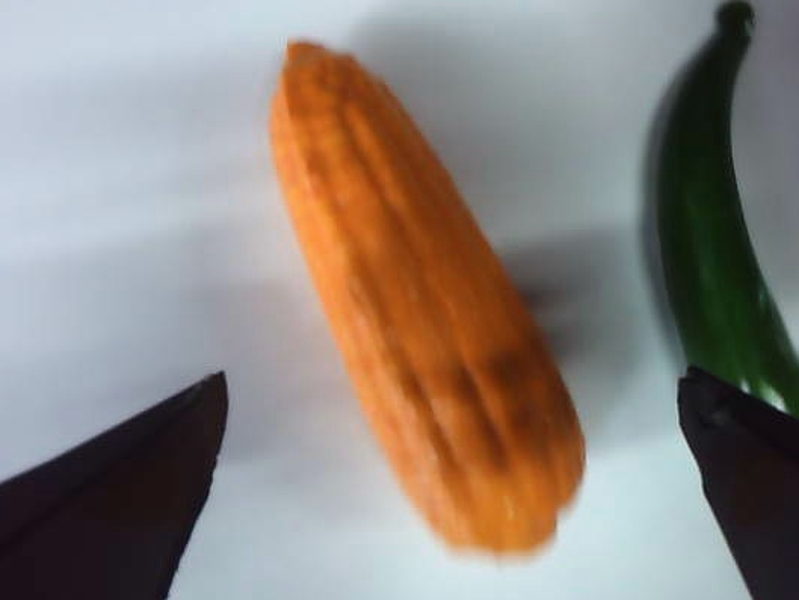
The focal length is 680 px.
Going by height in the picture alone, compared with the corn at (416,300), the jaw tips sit lower.
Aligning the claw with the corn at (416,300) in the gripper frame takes 0.9 cm left and 1.1 cm up.
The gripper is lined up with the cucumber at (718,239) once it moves 7.3 cm right and 0.9 cm up.
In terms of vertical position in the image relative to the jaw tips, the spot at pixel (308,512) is further down.
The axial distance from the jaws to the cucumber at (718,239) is 6.6 cm.
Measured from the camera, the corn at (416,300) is 14.7 cm away.
